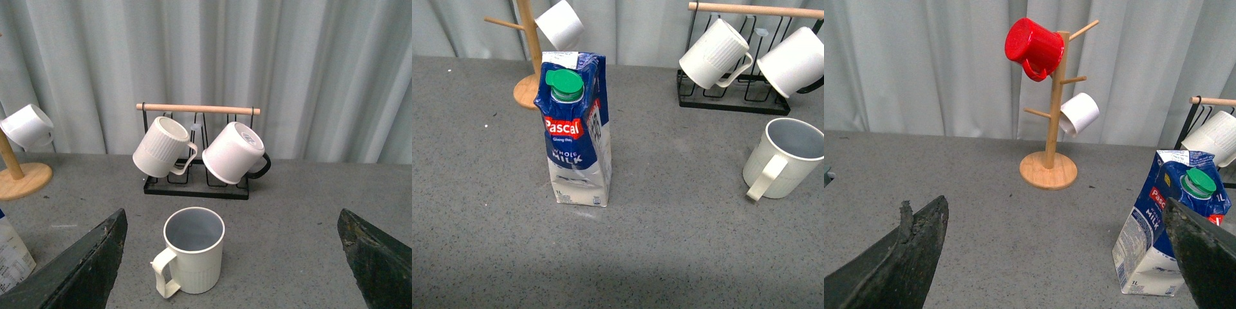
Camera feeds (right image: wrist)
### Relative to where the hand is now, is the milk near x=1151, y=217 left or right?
Right

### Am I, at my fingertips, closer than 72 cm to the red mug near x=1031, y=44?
Yes

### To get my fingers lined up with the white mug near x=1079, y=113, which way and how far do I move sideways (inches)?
3.4 in to the right

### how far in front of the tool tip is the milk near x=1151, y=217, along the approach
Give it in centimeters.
About 15.8 cm

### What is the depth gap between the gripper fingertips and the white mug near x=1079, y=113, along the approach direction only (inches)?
About 15.4 in

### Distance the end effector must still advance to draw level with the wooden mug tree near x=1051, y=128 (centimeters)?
About 39.1 cm

